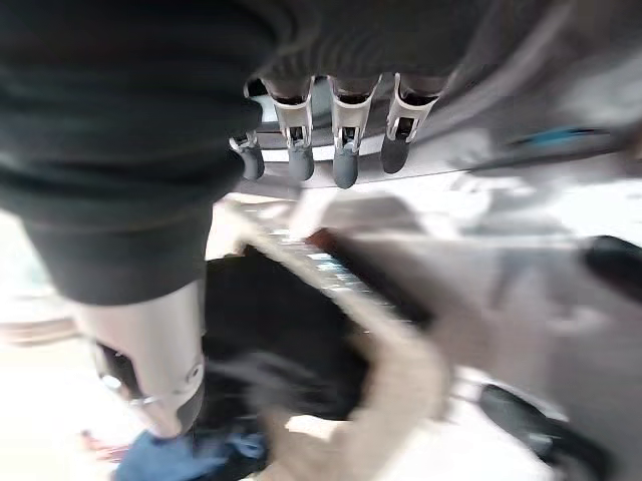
<question>Point (93, 354) and point (431, 95): which of them is farther from the lens? Use a full sentence.</question>
<answer>Between point (93, 354) and point (431, 95), the object deeper in the scene is point (431, 95).</answer>
<question>Quick one: point (151, 423) or point (222, 180), which is farther out from the camera? Use a full sentence.</question>
<answer>Looking at point (222, 180) and point (151, 423), the one further back is point (151, 423).</answer>
<question>what depth is point (182, 386) at
In centimeters, please. Use a full sentence.</question>
<answer>The range from the camera to point (182, 386) is 8.4 centimeters.</answer>
